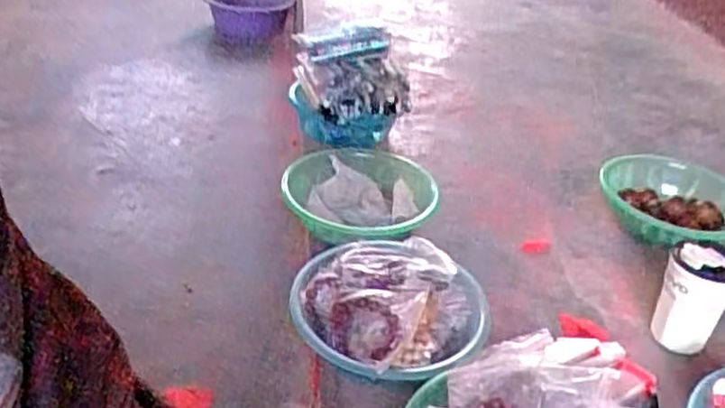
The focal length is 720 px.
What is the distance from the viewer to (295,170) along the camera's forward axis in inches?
49.11

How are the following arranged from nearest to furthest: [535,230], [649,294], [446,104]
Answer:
1. [649,294]
2. [535,230]
3. [446,104]

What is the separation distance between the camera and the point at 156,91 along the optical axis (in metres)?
2.091

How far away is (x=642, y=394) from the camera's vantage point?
2.830 feet

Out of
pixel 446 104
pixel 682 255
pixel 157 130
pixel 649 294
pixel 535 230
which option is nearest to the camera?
pixel 682 255

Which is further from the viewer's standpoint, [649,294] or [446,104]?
[446,104]

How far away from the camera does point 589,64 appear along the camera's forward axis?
207.6 centimetres

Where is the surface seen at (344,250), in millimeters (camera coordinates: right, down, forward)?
(-26, 65, 1005)

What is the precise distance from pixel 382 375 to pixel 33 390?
61.6 cm

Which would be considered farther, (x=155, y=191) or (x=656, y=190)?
(x=155, y=191)

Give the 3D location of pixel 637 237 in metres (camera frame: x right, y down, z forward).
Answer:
(0.455, 0.056, 1.193)

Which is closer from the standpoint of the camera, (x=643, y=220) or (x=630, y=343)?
(x=630, y=343)

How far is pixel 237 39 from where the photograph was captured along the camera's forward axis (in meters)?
2.496

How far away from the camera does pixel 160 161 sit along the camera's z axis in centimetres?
177.8

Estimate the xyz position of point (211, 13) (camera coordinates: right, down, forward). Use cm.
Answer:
(-53.5, -67.2, 255.0)

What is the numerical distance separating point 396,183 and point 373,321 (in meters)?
0.388

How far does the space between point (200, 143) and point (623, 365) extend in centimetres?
128.8

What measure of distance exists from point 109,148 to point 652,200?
1276mm

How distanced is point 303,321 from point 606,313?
16.93 inches

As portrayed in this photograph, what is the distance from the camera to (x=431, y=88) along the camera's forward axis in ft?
5.827

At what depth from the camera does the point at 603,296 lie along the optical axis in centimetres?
106.2

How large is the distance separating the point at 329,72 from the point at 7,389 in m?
1.198

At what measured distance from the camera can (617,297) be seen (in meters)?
1.043
